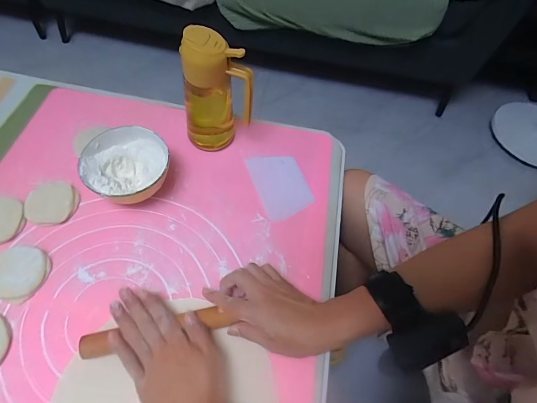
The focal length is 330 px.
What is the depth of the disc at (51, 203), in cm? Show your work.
Edge pixels: (23, 202), (79, 202)
Physical size ~ 7.9 cm
Size in the image = 79 - 23 = 56 px
Depth = focal length * physical size / size in the image = 330 * 7.9 / 56 = 46.6 cm
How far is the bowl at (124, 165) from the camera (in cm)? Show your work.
Edge pixels: (78, 165), (169, 165)
Physical size ~ 13.0 cm
Size in the image = 169 - 78 = 91 px
Depth = focal length * physical size / size in the image = 330 * 13.0 / 91 = 47.1 cm
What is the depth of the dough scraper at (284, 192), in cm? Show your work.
Edge pixels: (257, 156), (285, 220)
Physical size ~ 10.8 cm
Size in the image = sqrt((285 - 257)**2 + (220 - 156)**2) = 70 px
Depth = focal length * physical size / size in the image = 330 * 10.8 / 70 = 50.9 cm
